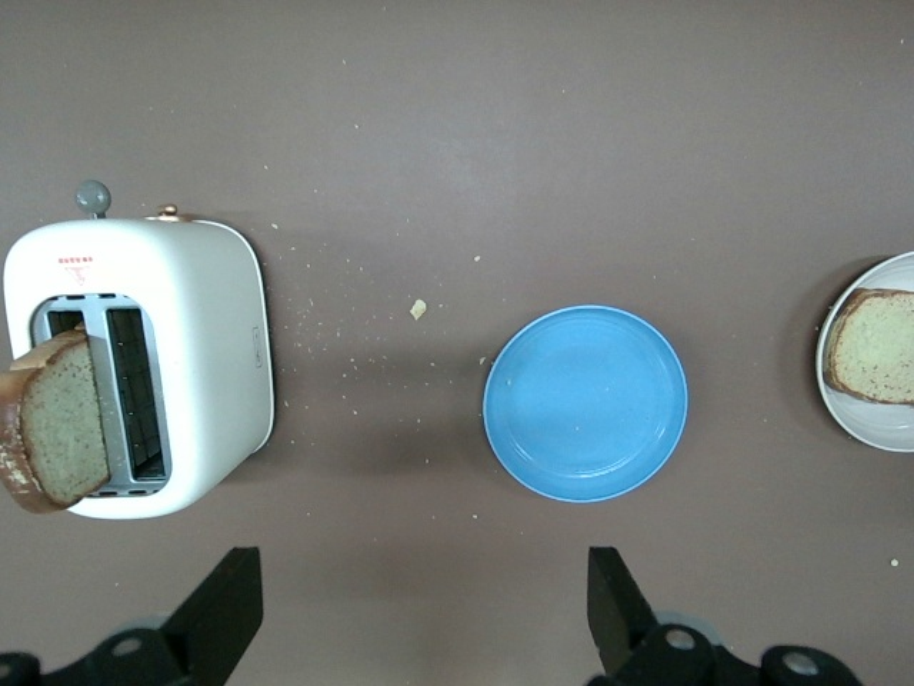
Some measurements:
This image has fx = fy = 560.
If a tag for the gripper must sit beside it facing away from the toaster, should it go on the gripper's left or right side? right
Compared with the spot now at the image centre, does the toaster slip out of the picture earlier or later when the camera turns left? later
